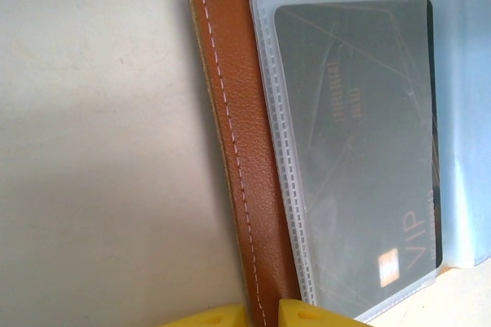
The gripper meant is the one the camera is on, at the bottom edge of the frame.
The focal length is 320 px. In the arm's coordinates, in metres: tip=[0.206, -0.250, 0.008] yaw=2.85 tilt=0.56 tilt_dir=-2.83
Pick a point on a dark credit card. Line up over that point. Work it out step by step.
Dark credit card: at (354, 139)
Going straight down, the gripper lands at: (257, 314)
Gap right in the image ~ 0.024 m
Gap up in the image ~ 0.050 m
Image right, in the arm's axes = (cos(yaw), sin(yaw)) = (cos(2.85), sin(2.85)) = (-0.958, 0.287)
Image up, in the arm's axes = (-sin(yaw), cos(yaw)) = (-0.287, -0.958)
Move = gap right * image right + gap up * image up = 0.024 * (-0.958, 0.287) + 0.050 * (-0.287, -0.958) = (-0.037, -0.041) m
Goal = tip + move = (0.206, -0.250) + (-0.037, -0.041) = (0.169, -0.291) m
Distance to move = sqrt((-0.037)**2 + (-0.041)**2) = 0.055 m
Lined up before the move (within 0.02 m)? 0.055 >= 0.02, so no
